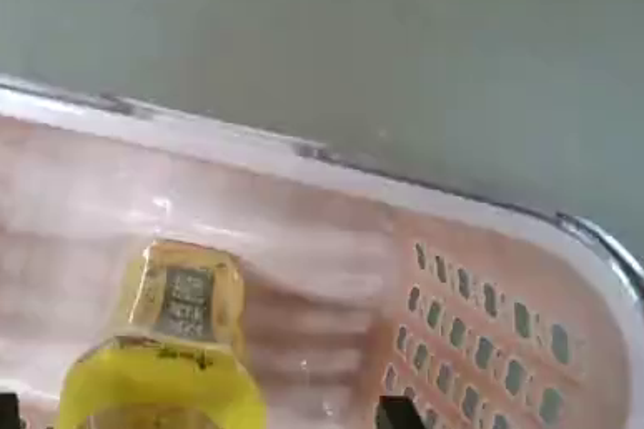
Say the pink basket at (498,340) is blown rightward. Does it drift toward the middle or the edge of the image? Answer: the edge
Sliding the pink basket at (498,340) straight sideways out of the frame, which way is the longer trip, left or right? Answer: left
